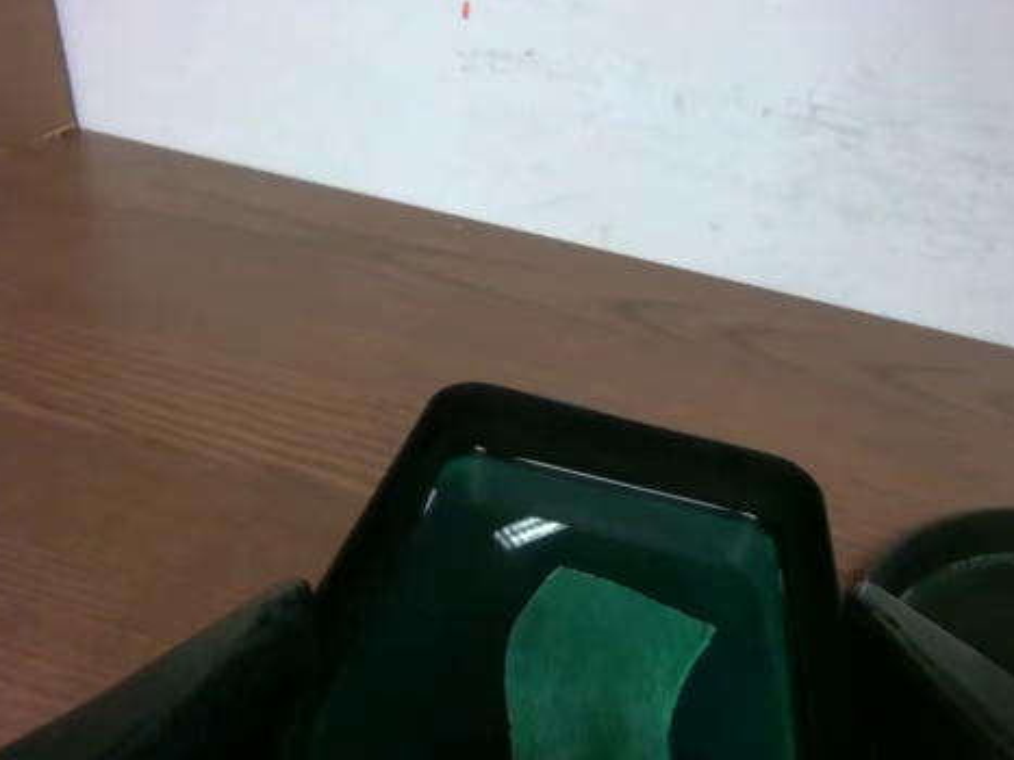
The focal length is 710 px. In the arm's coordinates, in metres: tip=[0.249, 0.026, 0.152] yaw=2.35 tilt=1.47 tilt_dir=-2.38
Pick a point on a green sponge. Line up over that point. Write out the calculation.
Green sponge: pixel (604, 650)
Going straight down, the gripper lands: below the picture
Gap right in the picture ≈ 0.035 m
Gap up in the picture ≈ 0.094 m
Picture right, in the arm's axes = (cos(yaw), sin(yaw)) = (cos(2.35), sin(2.35)) = (-0.703, 0.711)
Picture up, in the arm's axes = (-sin(yaw), cos(yaw)) = (-0.711, -0.703)
Move = gap right · picture right + gap up · picture up = 0.035 · (-0.703, 0.711) + 0.094 · (-0.711, -0.703) = (-0.091, -0.041) m
Goal = tip + move = (0.249, 0.026) + (-0.091, -0.041) = (0.158, -0.015) m
Distance to move = √((-0.091)² + (-0.041)²) = 0.100 m
Lined up before moving (within 0.02 m)? 0.100 ≥ 0.02, so no
